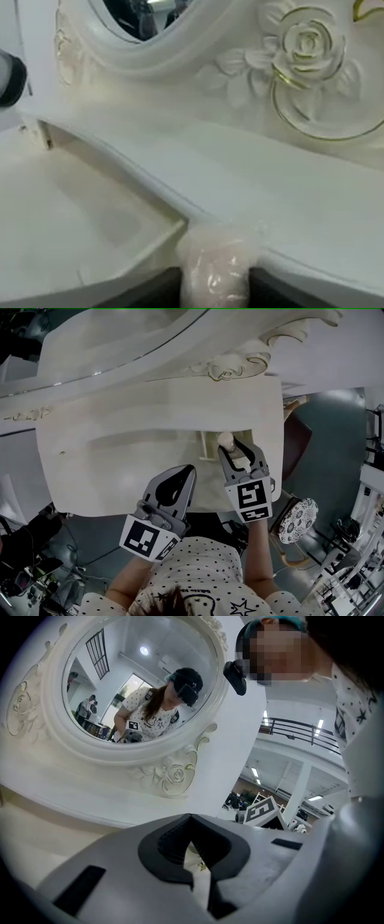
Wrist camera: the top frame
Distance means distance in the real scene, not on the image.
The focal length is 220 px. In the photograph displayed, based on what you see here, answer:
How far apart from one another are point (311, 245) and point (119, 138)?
204 millimetres

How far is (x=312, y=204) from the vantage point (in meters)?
0.138

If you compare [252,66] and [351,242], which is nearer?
[351,242]

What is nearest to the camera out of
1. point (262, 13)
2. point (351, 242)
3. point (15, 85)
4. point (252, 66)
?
point (15, 85)

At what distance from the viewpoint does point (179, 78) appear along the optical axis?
0.904ft

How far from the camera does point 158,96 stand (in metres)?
0.316

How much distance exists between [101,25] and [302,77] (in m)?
0.364

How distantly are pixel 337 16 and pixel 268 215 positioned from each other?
16.1 centimetres

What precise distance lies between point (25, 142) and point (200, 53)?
0.464m

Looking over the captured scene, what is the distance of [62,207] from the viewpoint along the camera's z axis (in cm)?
27.6

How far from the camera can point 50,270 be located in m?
0.190

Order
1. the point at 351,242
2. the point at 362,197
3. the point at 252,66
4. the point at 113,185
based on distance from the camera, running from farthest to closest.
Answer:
the point at 113,185
the point at 252,66
the point at 362,197
the point at 351,242

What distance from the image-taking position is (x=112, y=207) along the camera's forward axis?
0.276m

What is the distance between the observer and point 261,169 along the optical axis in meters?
0.182

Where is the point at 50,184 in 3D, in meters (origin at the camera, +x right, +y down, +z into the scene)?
(-0.225, 0.046, 0.323)

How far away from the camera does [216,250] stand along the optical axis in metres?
0.105

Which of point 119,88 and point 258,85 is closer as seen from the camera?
point 258,85

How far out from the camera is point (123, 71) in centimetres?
32.8

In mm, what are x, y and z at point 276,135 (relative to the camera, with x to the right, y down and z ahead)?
(86, -19, 215)

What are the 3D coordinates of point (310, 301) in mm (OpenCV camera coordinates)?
(40, 51, 62)

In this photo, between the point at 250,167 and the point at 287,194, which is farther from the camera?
the point at 250,167

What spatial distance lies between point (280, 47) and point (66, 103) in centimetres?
40.6

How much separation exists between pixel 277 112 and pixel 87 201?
26.2cm
